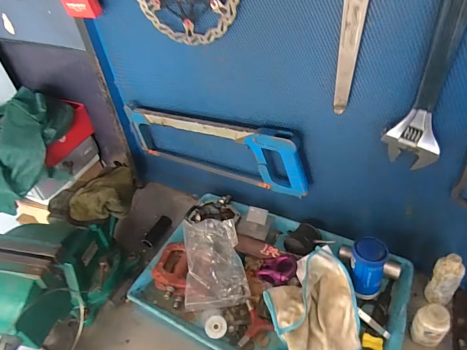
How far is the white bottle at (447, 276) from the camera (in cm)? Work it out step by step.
Edge pixels: (455, 253), (434, 303)
Actual span ≈ 8.9 cm
Apparent span = √((455 − 434)² + (303 − 253)²) = 54 px
Focal length ≈ 340 px
Depth = focal length × actual span / apparent span = 340 × 8.9 / 54 = 56.0 cm
